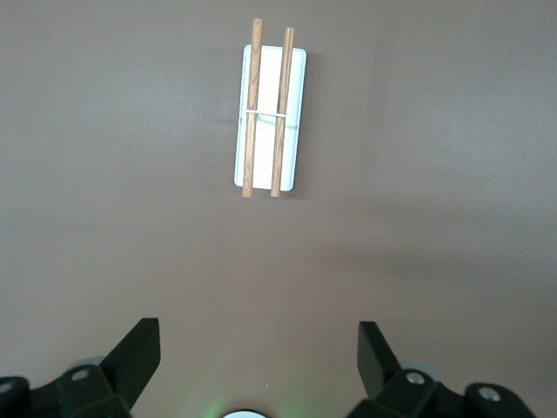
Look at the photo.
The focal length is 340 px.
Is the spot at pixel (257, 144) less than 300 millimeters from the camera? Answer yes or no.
no
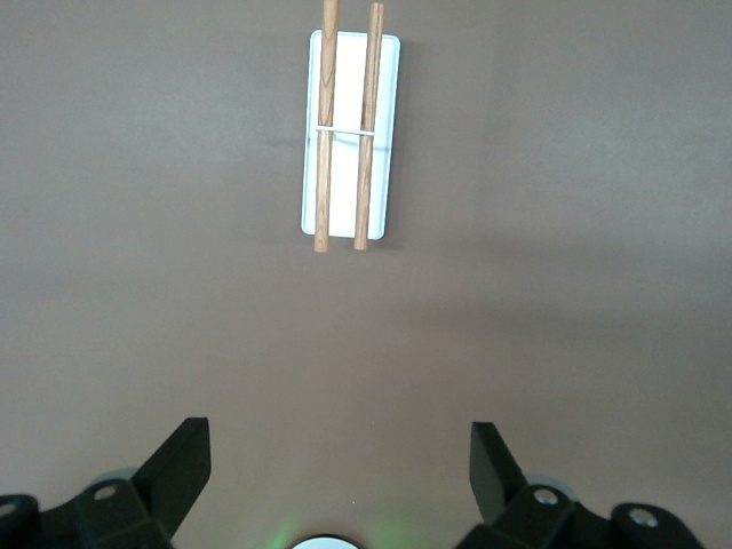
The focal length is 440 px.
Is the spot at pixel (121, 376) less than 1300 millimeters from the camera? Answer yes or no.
yes
